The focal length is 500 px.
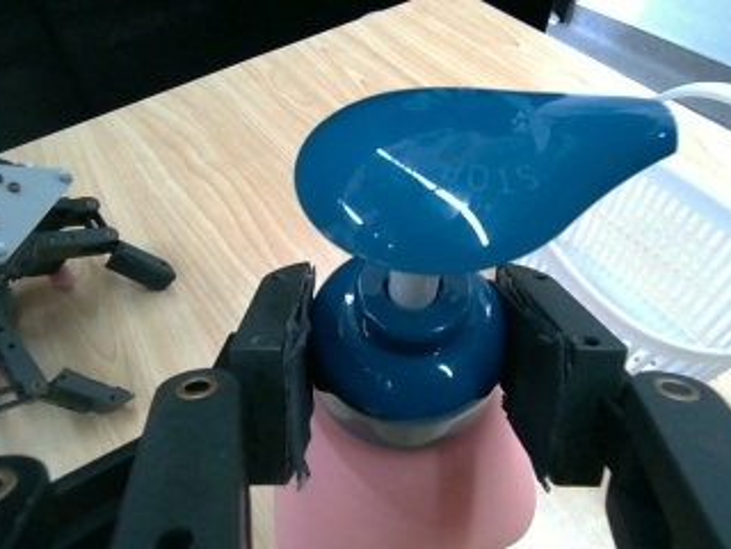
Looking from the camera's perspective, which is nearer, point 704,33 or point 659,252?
point 659,252

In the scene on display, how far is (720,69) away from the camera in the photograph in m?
1.436

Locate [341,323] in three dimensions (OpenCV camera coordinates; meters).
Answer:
(-0.004, 0.009, 0.086)

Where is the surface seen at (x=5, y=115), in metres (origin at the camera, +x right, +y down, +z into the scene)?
(-0.797, -0.352, 1.082)

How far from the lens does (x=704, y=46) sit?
4.731 feet

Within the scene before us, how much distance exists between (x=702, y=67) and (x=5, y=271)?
1808mm

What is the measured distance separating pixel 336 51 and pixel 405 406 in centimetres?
50.5

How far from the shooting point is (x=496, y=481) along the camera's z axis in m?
0.096

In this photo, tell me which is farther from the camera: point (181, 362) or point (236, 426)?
point (181, 362)

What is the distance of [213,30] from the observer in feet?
3.992

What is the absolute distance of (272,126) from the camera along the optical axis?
1.444ft

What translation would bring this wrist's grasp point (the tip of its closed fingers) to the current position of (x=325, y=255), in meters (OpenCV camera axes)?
(-0.036, -0.020, 0.237)

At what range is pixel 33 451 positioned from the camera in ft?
0.887

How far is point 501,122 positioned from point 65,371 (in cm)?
27.0

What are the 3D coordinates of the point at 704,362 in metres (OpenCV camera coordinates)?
(0.139, 0.036, 0.203)

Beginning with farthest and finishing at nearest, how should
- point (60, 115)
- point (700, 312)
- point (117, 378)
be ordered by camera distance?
point (60, 115), point (117, 378), point (700, 312)

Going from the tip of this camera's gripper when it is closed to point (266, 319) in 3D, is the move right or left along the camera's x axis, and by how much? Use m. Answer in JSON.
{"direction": "left", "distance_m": 0.024}

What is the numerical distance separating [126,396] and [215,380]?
235 mm

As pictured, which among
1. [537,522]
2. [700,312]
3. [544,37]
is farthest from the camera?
[544,37]

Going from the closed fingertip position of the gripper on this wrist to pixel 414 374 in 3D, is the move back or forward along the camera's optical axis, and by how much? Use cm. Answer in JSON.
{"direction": "back", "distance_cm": 3.2}

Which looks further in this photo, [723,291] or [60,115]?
[60,115]

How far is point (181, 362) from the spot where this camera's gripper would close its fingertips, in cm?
22.9

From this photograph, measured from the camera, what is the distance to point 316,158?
63 mm

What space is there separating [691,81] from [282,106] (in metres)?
1.556

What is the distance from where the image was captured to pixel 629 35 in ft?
5.211

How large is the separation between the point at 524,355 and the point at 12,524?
7.4 centimetres

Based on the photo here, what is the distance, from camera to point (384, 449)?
89 mm
